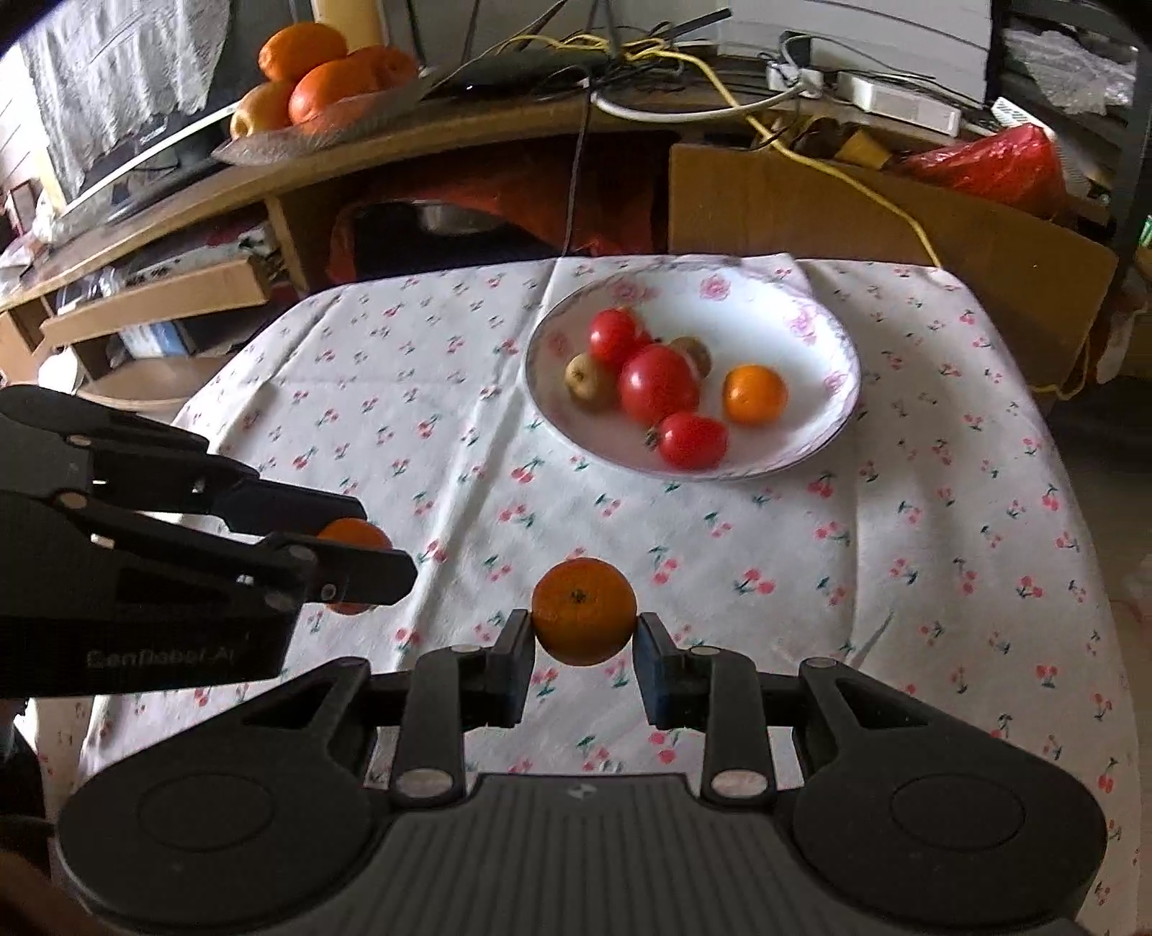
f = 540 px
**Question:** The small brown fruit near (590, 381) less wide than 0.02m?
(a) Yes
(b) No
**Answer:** b

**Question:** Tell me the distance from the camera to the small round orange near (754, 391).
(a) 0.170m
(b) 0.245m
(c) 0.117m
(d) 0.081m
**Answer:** b

